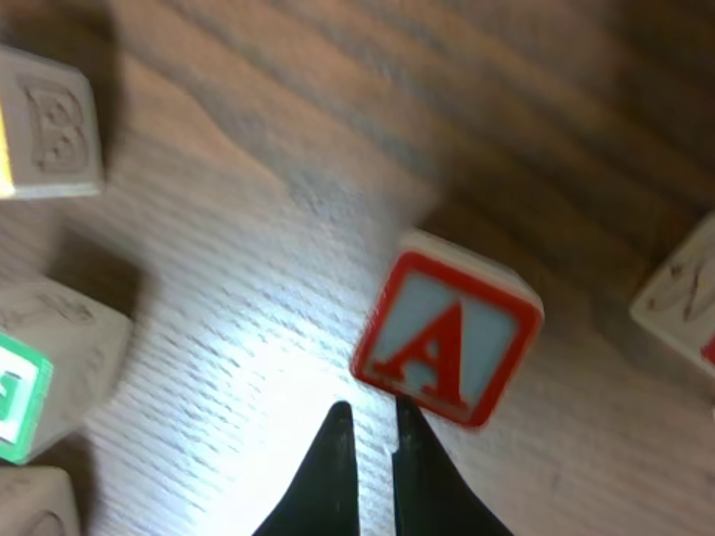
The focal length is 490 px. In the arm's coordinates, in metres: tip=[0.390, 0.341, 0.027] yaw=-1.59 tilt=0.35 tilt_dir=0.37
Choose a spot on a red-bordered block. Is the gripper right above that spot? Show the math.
Red-bordered block: pixel (441, 335)
Spot straight below the gripper: (376, 385)
Offset right in the picture ≈ 0.016 m
Offset up in the picture ≈ 0.022 m
Picture right, in the arm's axes = (cos(yaw), sin(yaw)) = (cos(-1.59), sin(-1.59)) = (-0.019, -1.000)
Picture up, in the arm's axes = (-sin(yaw), cos(yaw)) = (1.000, -0.019)
Move = offset right · picture right + offset up · picture up = 0.016 · (-0.019, -1.000) + 0.022 · (1.000, -0.019) = (0.022, -0.016) m
Goal = tip + move = (0.390, 0.341) + (0.022, -0.016) = (0.412, 0.325) m
Length of the move = √(0.022² + (-0.016)²) = 0.027 m
Lined up (within 0.02 m)? 0.027 ≥ 0.02, so no
